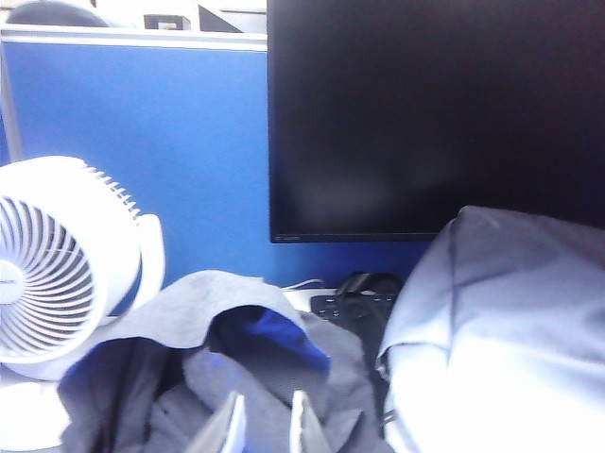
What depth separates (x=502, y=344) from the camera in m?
0.33

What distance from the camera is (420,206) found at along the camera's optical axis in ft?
1.90

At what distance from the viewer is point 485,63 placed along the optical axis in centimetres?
50.4

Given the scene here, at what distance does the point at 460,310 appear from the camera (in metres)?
0.38

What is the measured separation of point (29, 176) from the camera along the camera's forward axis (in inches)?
18.00

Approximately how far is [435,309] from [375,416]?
0.386ft

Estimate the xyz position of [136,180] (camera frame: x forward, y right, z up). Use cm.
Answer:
(64.9, -26.2, 7.1)

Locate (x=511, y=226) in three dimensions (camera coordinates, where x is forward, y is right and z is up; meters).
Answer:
(0.468, 0.218, 0.002)

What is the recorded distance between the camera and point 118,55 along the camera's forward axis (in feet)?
1.88

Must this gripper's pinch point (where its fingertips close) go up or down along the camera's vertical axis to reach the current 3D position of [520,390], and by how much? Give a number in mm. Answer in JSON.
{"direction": "down", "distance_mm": 75}

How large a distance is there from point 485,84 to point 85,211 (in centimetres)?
47.8

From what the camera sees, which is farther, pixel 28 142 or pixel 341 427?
pixel 28 142

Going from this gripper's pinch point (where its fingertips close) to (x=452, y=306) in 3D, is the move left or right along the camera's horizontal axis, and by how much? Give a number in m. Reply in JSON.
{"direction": "right", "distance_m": 0.141}

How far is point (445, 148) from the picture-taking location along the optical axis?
54.7 cm

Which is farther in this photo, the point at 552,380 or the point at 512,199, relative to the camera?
the point at 512,199

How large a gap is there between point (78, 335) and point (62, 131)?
1.035 feet

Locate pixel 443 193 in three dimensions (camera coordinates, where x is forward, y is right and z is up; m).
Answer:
(0.572, 0.178, 0.045)

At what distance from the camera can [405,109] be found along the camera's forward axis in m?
0.53

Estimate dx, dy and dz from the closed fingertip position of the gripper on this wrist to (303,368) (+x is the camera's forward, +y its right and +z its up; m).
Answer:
(0.276, 0.004, -0.084)

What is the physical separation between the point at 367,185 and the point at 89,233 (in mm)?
332

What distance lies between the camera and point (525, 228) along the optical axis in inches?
18.05

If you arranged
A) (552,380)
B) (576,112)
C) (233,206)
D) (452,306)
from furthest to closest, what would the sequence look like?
(233,206) > (576,112) > (452,306) > (552,380)

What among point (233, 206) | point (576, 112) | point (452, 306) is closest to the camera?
point (452, 306)

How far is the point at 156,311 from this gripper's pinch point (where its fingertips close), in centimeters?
29.2

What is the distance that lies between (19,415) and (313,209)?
0.42m

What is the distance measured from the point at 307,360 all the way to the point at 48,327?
0.944 ft
